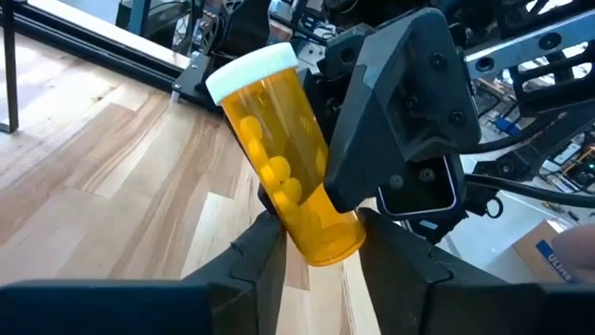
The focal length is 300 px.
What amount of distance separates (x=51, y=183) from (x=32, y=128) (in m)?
0.09

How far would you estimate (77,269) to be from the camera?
0.23m

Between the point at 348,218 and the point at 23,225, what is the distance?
0.929 ft

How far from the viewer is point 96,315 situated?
3.5 cm

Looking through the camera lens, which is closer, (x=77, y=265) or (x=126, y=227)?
(x=77, y=265)

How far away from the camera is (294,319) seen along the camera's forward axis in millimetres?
285

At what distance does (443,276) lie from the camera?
0.198 ft

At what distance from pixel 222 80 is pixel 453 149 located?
0.334 ft

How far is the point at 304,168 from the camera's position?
0.09 metres

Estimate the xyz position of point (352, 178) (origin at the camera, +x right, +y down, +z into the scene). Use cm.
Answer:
(1.6, 0.2, 9.1)

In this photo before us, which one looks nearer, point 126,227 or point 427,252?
point 427,252

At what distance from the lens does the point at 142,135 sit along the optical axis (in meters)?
0.39

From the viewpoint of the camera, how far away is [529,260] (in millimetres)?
2416

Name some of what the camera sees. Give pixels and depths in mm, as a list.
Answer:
- orange medicine bottle (278, 159): 86 mm
- white cap (251, 68): 79 mm

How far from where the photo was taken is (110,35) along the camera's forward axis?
0.54 metres

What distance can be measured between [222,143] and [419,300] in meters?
0.42

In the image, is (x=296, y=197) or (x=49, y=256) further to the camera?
(x=49, y=256)

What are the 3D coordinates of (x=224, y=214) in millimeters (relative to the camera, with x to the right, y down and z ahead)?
(-87, 51, 350)
